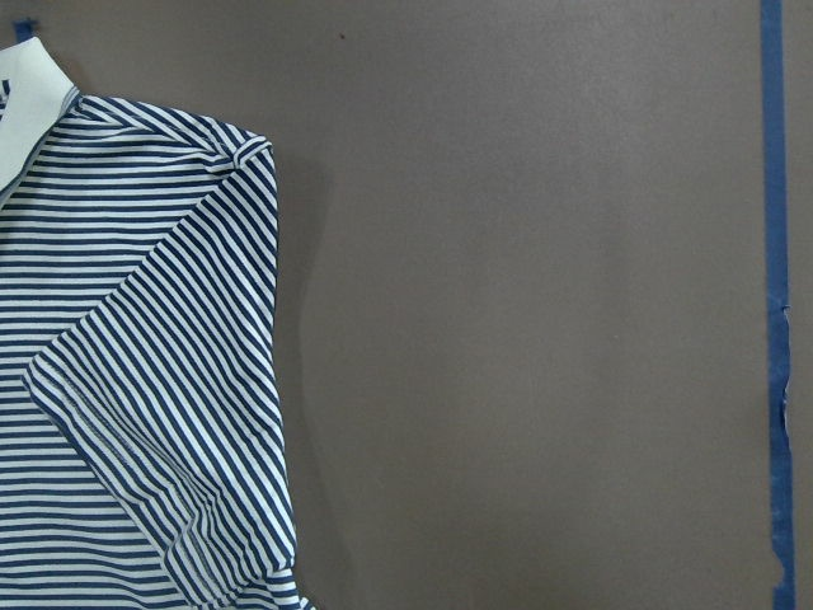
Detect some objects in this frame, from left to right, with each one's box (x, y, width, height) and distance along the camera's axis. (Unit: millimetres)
1. striped shirt: [0, 86, 314, 524], 311 mm
2. blue tape: [13, 18, 24, 25], 340 mm
3. blue tape: [761, 0, 34, 610], 280 mm

